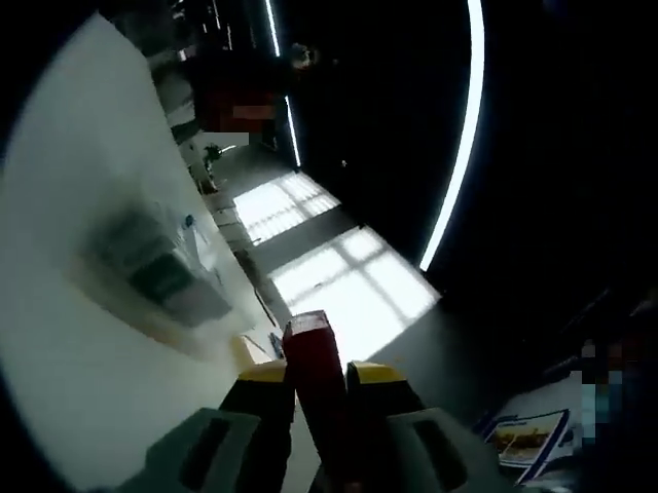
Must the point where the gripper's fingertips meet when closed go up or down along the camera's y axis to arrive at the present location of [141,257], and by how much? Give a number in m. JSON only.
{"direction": "up", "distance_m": 0.053}

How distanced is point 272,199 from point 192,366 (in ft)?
15.40

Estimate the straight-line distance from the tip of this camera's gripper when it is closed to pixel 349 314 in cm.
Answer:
272.7

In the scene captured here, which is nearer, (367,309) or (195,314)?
(195,314)

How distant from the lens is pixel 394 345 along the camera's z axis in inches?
94.73

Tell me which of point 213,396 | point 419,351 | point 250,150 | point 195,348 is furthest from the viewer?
point 250,150

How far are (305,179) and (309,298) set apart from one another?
124.19 inches

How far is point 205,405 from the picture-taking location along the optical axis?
6.00 inches

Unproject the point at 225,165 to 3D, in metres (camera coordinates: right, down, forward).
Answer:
(-3.102, -2.904, 5.747)

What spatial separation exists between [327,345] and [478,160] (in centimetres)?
237.4

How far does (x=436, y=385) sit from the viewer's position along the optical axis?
6.530 ft

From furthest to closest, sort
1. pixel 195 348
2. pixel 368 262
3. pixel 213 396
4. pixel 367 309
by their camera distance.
pixel 368 262
pixel 367 309
pixel 195 348
pixel 213 396

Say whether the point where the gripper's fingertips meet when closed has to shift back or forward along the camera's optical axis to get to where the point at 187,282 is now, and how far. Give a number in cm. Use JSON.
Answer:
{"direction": "forward", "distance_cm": 5.8}

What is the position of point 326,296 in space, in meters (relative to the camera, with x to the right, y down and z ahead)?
(0.002, 0.499, 2.962)

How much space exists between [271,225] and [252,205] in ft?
3.11

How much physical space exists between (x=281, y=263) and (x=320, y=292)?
82.1 centimetres

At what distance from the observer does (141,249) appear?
129 mm

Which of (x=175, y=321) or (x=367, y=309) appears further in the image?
(x=367, y=309)

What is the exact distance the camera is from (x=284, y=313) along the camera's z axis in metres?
2.83

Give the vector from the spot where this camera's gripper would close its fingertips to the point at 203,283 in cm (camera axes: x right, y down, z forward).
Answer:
(-12.3, -2.6, 7.2)

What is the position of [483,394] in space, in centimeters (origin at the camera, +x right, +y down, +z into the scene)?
(193.1, 165.5, 174.4)

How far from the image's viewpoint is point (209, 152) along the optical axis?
124.44 inches

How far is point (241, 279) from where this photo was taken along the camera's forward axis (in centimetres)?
106.1

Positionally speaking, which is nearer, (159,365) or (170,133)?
(159,365)

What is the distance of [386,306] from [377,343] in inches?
20.93

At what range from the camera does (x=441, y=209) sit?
188.7cm

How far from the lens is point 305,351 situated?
0.289 feet
